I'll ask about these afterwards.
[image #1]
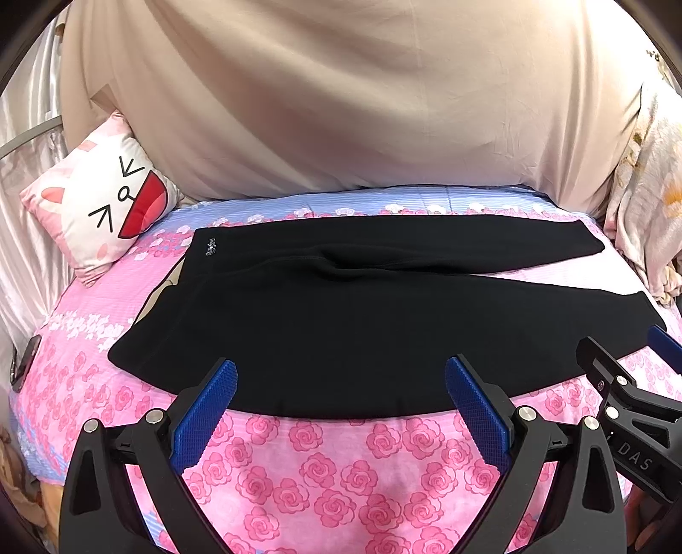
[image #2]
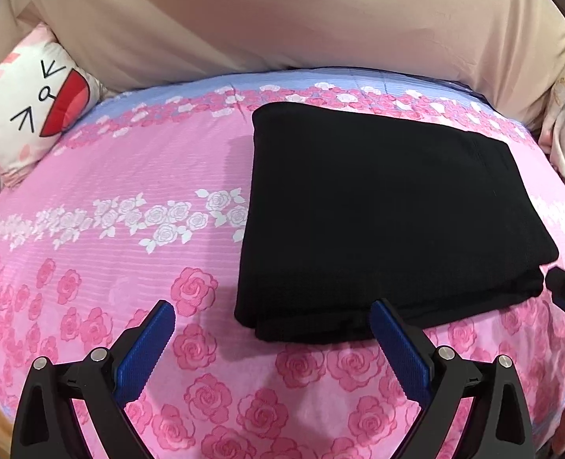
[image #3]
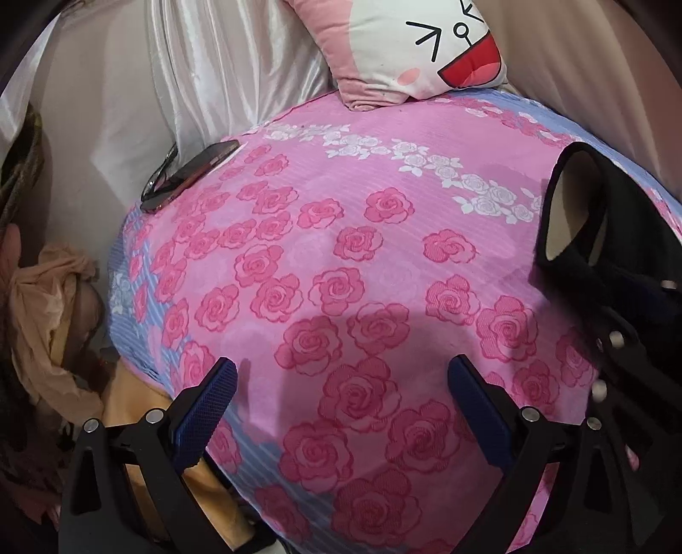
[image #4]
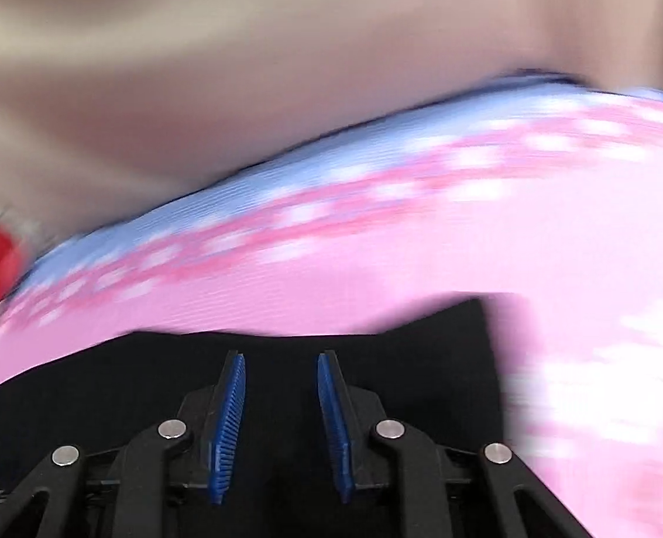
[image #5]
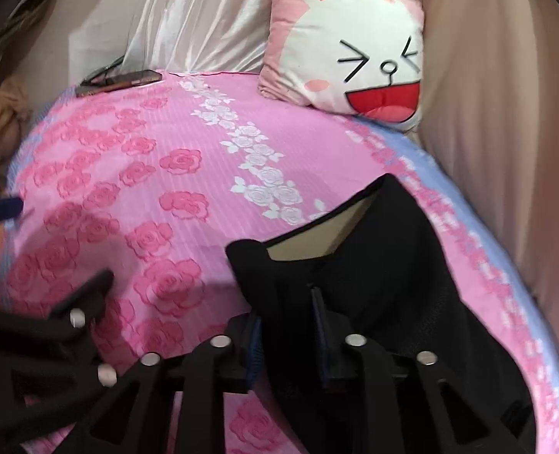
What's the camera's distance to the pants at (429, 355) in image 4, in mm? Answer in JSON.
{"estimate_mm": 203}

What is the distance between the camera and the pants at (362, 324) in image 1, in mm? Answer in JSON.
{"estimate_mm": 283}

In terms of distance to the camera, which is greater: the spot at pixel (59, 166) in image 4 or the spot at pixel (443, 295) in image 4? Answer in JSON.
{"estimate": "spot at pixel (59, 166) in image 4"}

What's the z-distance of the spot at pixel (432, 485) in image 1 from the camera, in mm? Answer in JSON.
{"estimate_mm": 159}

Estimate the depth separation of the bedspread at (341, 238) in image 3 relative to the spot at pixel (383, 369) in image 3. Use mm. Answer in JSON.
{"estimate_mm": 53}

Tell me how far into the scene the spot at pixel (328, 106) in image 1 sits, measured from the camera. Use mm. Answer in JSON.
{"estimate_mm": 377}

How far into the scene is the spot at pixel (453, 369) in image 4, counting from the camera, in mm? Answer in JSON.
{"estimate_mm": 191}

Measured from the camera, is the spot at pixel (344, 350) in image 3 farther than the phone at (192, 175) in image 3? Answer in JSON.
{"estimate": false}

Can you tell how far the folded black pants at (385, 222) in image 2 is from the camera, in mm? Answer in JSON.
{"estimate_mm": 141}

